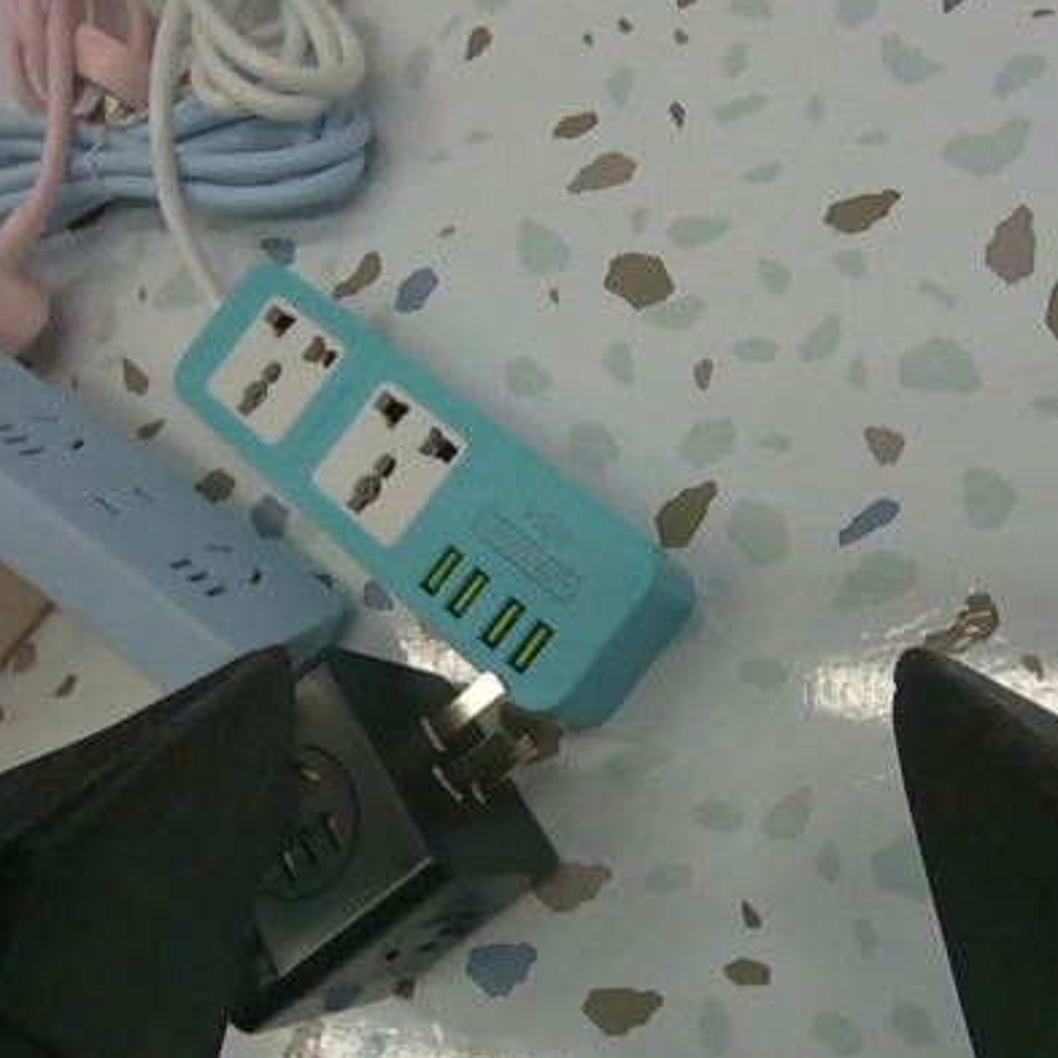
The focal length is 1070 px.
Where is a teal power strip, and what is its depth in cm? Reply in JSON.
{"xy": [541, 584], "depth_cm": 24.8}
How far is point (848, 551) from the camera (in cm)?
25.6
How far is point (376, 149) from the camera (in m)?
0.340
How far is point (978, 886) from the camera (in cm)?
11.6
